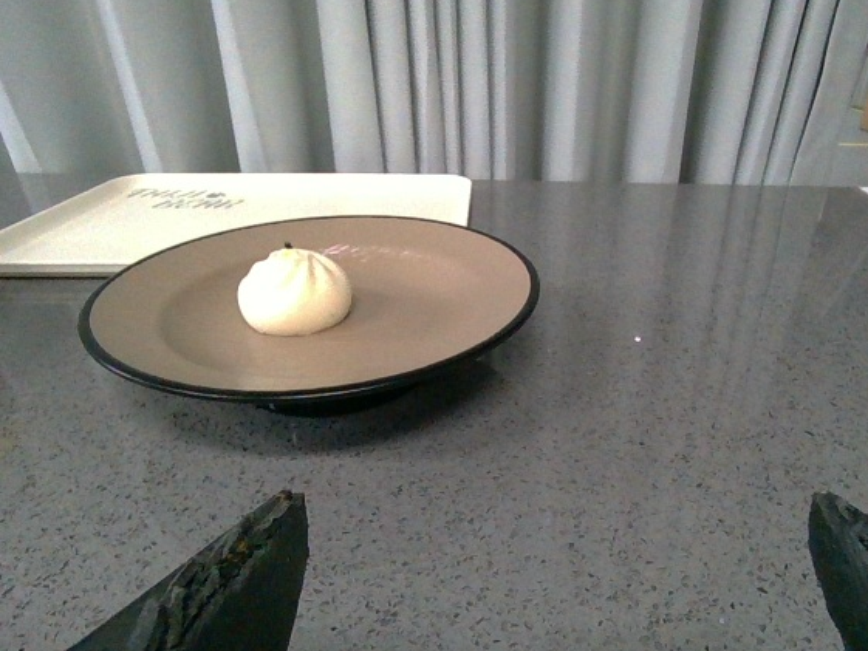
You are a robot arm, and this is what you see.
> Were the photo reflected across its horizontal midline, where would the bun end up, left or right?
Left.
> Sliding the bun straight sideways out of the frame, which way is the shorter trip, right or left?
Left.
